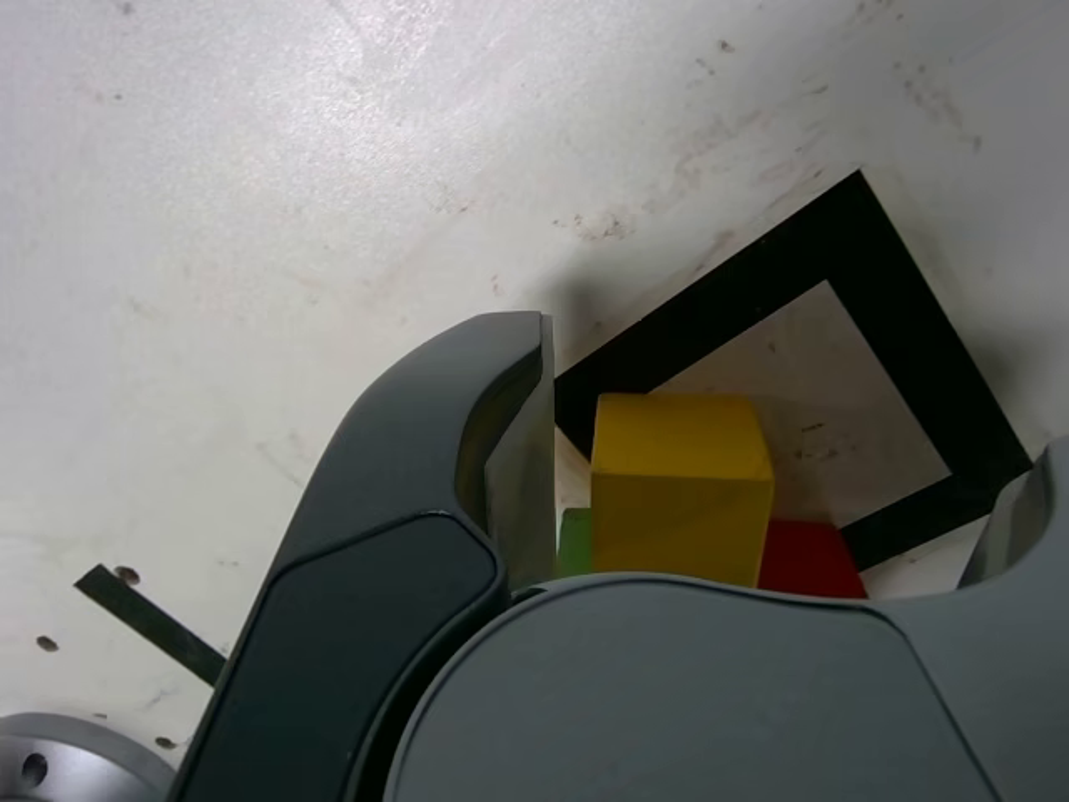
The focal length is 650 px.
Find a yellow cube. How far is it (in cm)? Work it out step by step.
Position in the image: (680, 483)
Opposite edges: (592, 481), (772, 493)
Size in the image = √((772 − 592)² + (493 − 481)²) = 180 px
Real size ≈ 3.8 cm
Distance from the camera = focal length × real size ÷ size in the image = 650 × 3.8 ÷ 180 = 13.7 cm
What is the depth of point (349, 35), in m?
0.145
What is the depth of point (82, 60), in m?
0.154
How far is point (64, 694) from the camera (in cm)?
28.1
